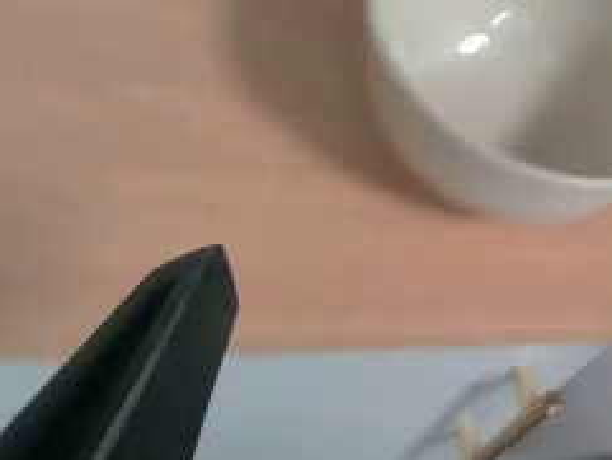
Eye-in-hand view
Question: i need the depth for point (346, 179)
[a] 57 cm [b] 29 cm
Answer: [b]

Question: What's the as-the-crow-flies distance from point (445, 85) to point (184, 82)?
[a] 23 cm [b] 15 cm [c] 33 cm [d] 10 cm
Answer: [d]

Question: Could you work out the distance between point (239, 1) and point (374, 242)?
[a] 12 cm [b] 17 cm [c] 36 cm [d] 25 cm
Answer: [a]

Question: What's the distance from my viewpoint to point (374, 242)?
[a] 7 cm [b] 14 cm [c] 3 cm [d] 28 cm
Answer: [d]

Question: Is point (239, 1) further back in the scene than point (539, 209)?
[a] Yes [b] No
Answer: [a]

